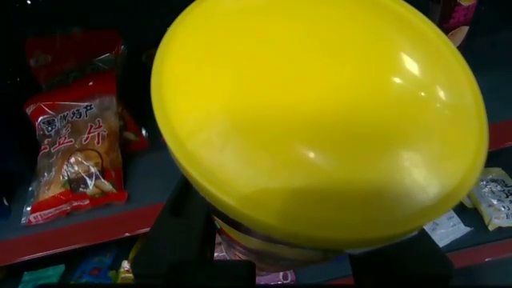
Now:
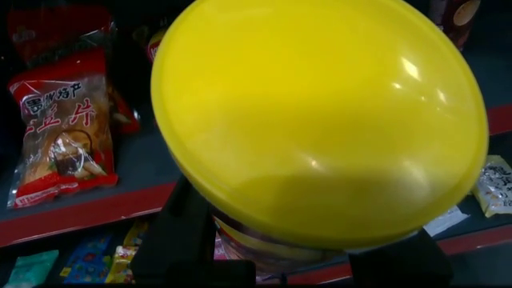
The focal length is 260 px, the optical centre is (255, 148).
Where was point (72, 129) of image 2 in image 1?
[84, 148]
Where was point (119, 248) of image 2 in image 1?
[124, 262]
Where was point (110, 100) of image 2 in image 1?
[119, 119]
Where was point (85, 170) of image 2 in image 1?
[96, 188]
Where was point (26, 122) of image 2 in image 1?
[41, 141]
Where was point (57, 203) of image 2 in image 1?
[69, 220]
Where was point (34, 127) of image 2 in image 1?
[48, 146]
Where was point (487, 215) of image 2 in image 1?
[490, 228]
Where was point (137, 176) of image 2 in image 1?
[145, 193]
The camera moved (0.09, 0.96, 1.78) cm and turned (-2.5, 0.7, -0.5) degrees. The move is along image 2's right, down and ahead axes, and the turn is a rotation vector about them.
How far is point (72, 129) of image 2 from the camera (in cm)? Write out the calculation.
Same point in image 1: (84, 148)
Lens distortion: small
With the camera's turn undone = (84, 148) rotated by (2.5, -0.7, 0.5) degrees = (79, 135)
Shift in x = 79 - 72 = 7 px, too small to triangulate
Estimated depth ≈ 42.1 cm
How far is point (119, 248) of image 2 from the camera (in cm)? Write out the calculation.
Same point in image 1: (124, 262)
Lens distortion: small
With the camera's turn undone = (124, 262) rotated by (2.5, -0.7, 0.5) degrees = (121, 248)
Shift in x = 121 - 119 = 2 px, too small to triangulate
Estimated depth ≈ 76.8 cm
